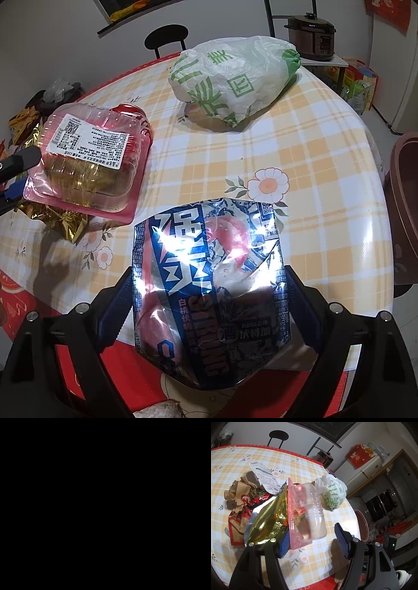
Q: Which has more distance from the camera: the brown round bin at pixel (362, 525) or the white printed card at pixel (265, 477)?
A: brown round bin
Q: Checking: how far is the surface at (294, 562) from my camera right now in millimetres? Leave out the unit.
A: 156
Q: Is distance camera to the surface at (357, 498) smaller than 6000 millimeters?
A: yes
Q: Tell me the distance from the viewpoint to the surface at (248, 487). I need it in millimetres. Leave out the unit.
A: 114
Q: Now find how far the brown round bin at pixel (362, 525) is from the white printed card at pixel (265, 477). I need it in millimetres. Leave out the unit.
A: 727
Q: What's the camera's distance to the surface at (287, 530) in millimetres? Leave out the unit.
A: 91
